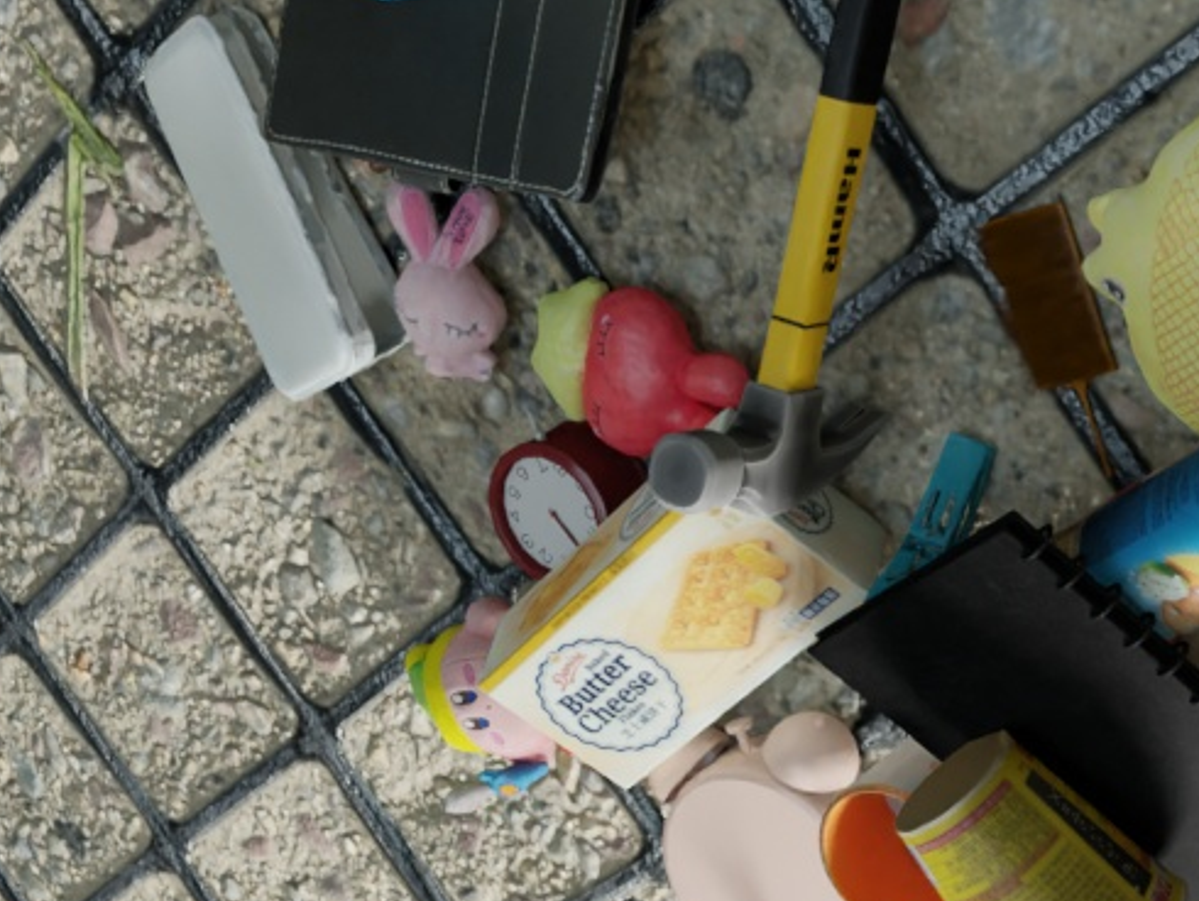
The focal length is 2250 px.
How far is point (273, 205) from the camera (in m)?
1.200
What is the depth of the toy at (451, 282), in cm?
118.9
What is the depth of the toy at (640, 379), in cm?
114.7
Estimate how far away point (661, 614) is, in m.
1.123
